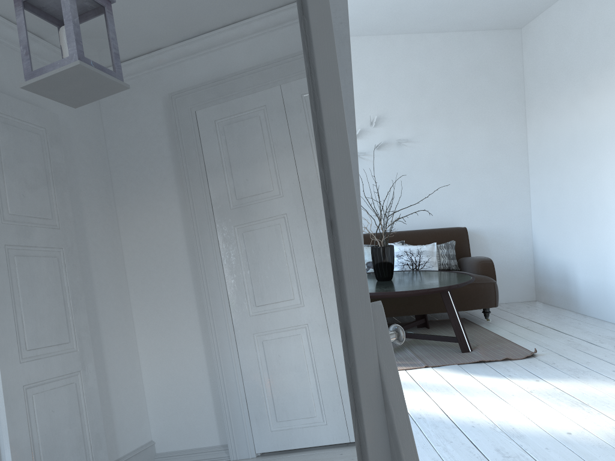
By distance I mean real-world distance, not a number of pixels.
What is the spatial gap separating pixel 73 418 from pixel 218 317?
16cm

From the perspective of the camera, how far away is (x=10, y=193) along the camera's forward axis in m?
0.44

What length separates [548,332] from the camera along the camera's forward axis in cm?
417

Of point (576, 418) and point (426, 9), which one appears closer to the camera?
point (576, 418)

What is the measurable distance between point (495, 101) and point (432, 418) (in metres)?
3.89

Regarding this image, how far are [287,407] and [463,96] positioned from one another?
5.36 metres

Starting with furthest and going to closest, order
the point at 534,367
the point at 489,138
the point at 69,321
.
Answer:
the point at 489,138 → the point at 534,367 → the point at 69,321

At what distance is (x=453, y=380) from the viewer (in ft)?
10.4

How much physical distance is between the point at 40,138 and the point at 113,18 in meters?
0.14

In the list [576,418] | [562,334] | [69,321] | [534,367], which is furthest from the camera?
[562,334]

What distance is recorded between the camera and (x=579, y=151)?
181 inches

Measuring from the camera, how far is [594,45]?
14.1ft

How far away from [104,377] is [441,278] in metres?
3.76

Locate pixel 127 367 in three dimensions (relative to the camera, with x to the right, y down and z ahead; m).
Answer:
(-0.17, 0.12, 0.49)

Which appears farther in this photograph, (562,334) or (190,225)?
(562,334)

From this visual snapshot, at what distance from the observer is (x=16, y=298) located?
0.44m

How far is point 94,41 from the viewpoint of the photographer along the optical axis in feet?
1.65

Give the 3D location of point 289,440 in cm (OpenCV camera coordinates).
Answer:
(-2, 22, 59)

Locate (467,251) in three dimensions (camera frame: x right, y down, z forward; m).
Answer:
(1.57, 0.11, 5.22)

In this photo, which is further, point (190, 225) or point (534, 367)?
point (534, 367)

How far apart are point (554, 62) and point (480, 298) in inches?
91.0

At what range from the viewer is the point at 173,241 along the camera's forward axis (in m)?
0.53

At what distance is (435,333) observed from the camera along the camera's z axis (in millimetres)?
4393
